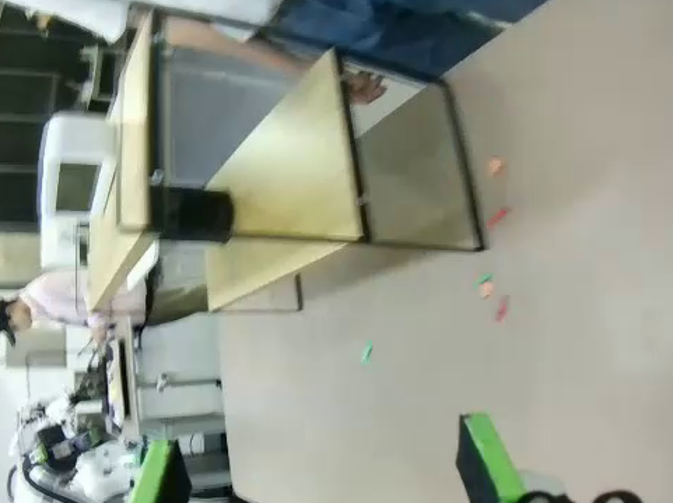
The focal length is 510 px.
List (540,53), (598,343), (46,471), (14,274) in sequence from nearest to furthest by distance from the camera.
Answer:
(598,343), (540,53), (46,471), (14,274)

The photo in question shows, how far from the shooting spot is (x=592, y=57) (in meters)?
0.397

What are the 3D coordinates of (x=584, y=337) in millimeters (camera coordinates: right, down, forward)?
(220, 73, 406)

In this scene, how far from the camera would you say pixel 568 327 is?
1.379 feet

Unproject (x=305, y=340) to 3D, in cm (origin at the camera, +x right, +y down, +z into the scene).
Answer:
(-5.0, 14.5, 81.5)

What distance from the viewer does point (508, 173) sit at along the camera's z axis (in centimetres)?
48.5

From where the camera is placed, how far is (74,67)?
18.439 ft

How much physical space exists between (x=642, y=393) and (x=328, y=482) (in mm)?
537

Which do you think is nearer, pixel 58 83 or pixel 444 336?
pixel 444 336

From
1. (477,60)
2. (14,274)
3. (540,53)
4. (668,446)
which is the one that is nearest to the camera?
(668,446)

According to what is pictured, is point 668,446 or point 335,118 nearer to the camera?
point 668,446

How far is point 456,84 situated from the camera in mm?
544

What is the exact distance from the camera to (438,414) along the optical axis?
1.820 feet

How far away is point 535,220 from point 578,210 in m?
0.050

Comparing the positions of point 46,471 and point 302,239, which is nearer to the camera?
point 302,239

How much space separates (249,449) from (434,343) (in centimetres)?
60.8

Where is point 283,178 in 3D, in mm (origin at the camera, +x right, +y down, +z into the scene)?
(-56, -79, 534)

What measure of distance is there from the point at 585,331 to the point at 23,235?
633.1cm

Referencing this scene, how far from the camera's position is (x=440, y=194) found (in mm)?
567

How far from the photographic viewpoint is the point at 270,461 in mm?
914

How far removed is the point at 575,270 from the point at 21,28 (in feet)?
22.540

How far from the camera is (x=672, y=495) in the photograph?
12.27 inches

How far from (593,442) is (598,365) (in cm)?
7.0
